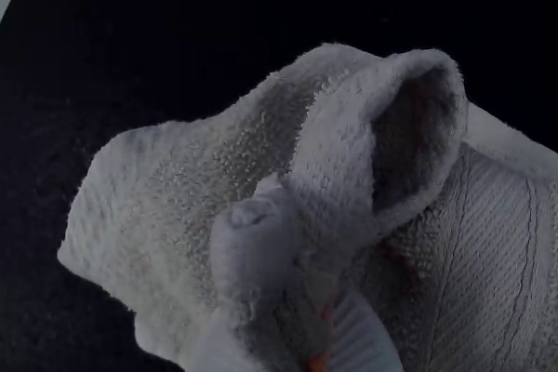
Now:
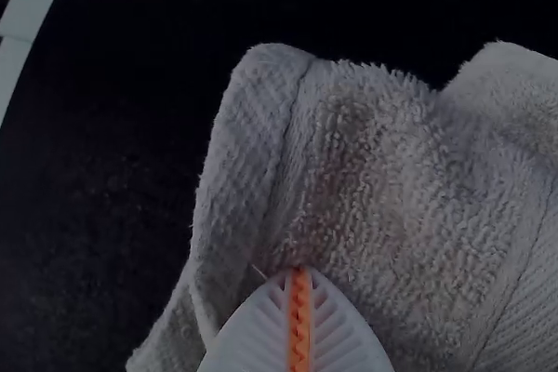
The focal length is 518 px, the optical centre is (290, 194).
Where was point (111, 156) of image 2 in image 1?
[38, 158]
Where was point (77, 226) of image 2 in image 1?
[14, 218]
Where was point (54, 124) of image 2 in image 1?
out of view
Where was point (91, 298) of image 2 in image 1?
[26, 278]
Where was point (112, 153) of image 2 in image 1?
[39, 155]
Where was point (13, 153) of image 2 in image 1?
out of view
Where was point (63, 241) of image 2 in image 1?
[4, 232]
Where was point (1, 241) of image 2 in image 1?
out of view
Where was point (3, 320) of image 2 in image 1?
out of view
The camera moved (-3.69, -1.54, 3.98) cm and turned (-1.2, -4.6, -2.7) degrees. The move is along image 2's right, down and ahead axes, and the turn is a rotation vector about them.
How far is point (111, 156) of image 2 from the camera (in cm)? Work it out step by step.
Match in image 1: (38, 158)
Lens distortion: too large to triangulate
Depth by eye ≈ 24.2 cm
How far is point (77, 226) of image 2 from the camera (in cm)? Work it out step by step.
Match in image 1: (14, 218)
Lens distortion: too large to triangulate
Depth by eye ≈ 24.9 cm
